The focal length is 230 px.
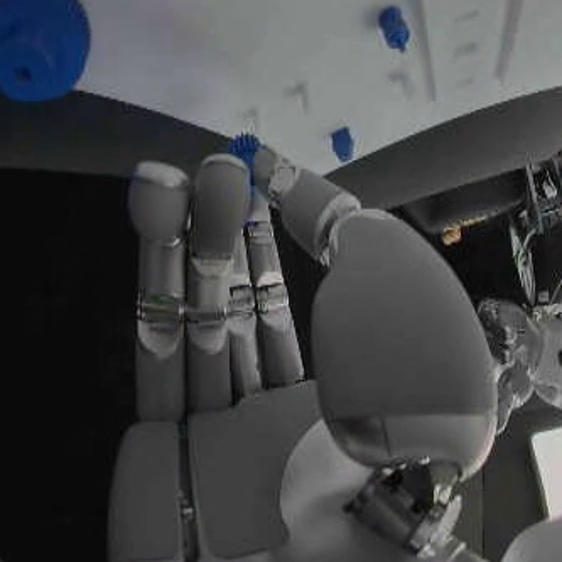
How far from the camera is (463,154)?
26.9 cm

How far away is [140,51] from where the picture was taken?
0.080 metres

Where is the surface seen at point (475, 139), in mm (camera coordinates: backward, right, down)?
(-221, 273, -156)

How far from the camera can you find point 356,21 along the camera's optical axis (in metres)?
0.083

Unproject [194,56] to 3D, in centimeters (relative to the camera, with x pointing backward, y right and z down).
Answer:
(-9.4, -4.9, -9.4)

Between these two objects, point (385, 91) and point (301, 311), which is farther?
point (301, 311)

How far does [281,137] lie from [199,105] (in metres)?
0.079

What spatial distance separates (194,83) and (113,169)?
12.7 centimetres

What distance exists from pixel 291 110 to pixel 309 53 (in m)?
0.049

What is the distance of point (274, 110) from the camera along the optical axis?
150 millimetres

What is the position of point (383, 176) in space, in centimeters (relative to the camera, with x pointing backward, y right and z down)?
(-33.5, 16.9, -13.7)

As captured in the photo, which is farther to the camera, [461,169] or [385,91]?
[461,169]

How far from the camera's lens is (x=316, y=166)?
250 millimetres

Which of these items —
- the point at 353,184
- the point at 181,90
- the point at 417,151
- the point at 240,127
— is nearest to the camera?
the point at 181,90

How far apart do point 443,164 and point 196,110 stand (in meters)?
0.388

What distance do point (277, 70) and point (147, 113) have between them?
93 millimetres

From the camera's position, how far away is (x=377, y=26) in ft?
0.279

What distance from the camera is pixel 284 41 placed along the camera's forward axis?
0.311ft

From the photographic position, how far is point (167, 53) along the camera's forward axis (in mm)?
87

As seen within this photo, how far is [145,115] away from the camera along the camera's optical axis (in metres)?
0.129

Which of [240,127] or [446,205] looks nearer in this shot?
[240,127]

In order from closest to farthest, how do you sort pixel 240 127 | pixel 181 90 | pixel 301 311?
pixel 181 90 < pixel 240 127 < pixel 301 311

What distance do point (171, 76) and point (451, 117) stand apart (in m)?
0.252
